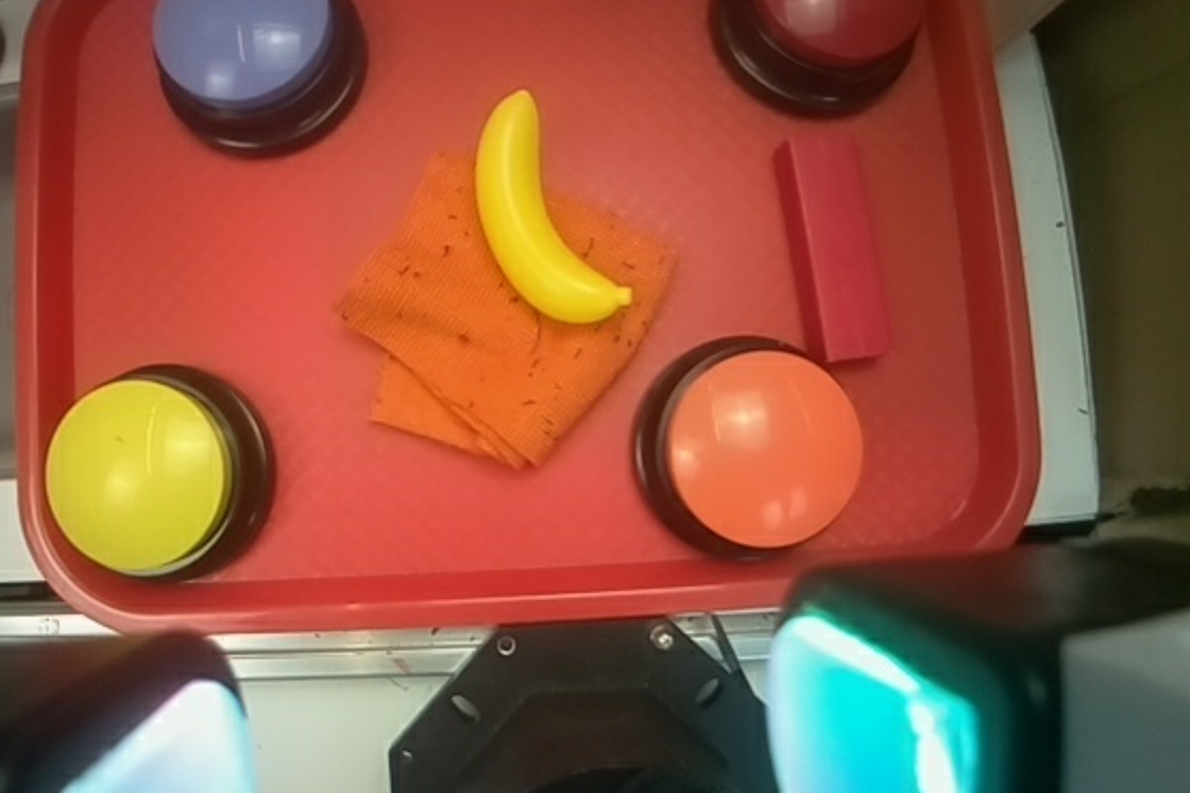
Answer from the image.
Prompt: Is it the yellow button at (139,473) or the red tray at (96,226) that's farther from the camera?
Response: The red tray.

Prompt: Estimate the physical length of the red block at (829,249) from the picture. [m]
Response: 0.09 m.

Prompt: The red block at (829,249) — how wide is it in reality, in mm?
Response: 32 mm.

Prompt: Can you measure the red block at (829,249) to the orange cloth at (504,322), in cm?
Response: 13 cm.

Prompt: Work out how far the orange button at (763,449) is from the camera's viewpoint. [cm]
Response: 24 cm.

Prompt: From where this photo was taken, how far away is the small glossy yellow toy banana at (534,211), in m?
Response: 0.26 m.

